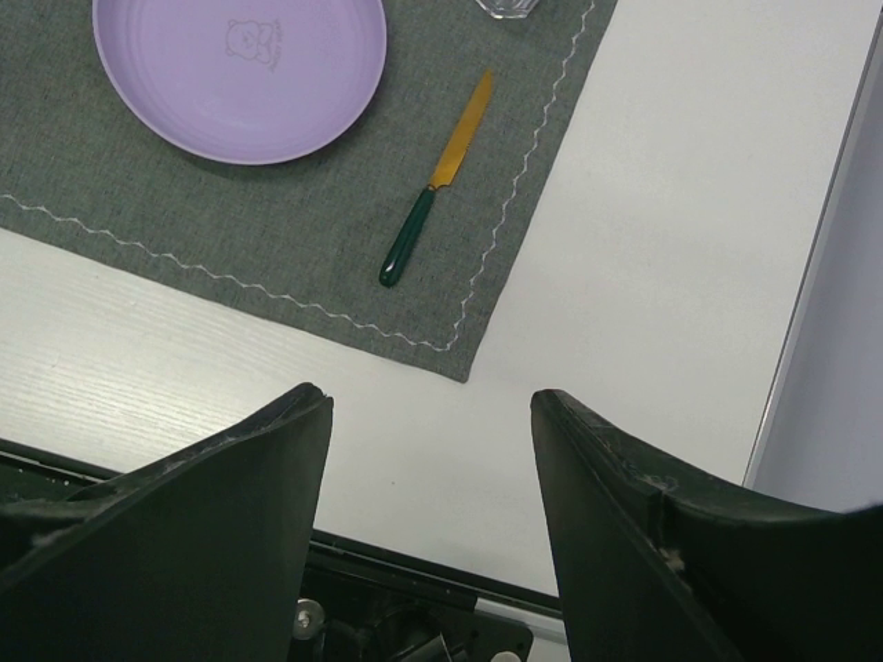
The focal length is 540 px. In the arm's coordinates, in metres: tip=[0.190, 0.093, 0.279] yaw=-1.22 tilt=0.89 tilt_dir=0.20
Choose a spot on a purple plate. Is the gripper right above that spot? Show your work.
Purple plate: at (243, 82)
Spot straight below the gripper: (371, 353)
Offset right in the image ~ -0.096 m
Offset up in the image ~ 0.202 m
Image right, in the arm's axes = (cos(yaw), sin(yaw)) = (cos(-1.22), sin(-1.22)) = (0.344, -0.939)
Image up, in the arm's axes = (-sin(yaw), cos(yaw)) = (0.939, 0.344)
Move = offset right * image right + offset up * image up = -0.096 * (0.344, -0.939) + 0.202 * (0.939, 0.344) = (0.157, 0.160) m
New position = tip + move = (0.190, 0.093) + (0.157, 0.160) = (0.347, 0.253) m
Length of the move = sqrt(0.157**2 + 0.160**2) = 0.224 m
Lined up (within 0.02 m)? 0.224 >= 0.02, so no
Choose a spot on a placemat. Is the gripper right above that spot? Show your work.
Placemat: at (286, 242)
Spot straight below the gripper: (371, 353)
Offset right in the image ~ -0.064 m
Offset up in the image ~ 0.084 m
Image right, in the arm's axes = (cos(yaw), sin(yaw)) = (cos(-1.22), sin(-1.22)) = (0.344, -0.939)
Image up, in the arm's axes = (-sin(yaw), cos(yaw)) = (0.939, 0.344)
Move = offset right * image right + offset up * image up = -0.064 * (0.344, -0.939) + 0.084 * (0.939, 0.344) = (0.057, 0.089) m
New position = tip + move = (0.190, 0.093) + (0.057, 0.089) = (0.247, 0.182) m
Length of the move = sqrt(0.057**2 + 0.089**2) = 0.106 m
Lined up (within 0.02 m)? 0.106 >= 0.02, so no
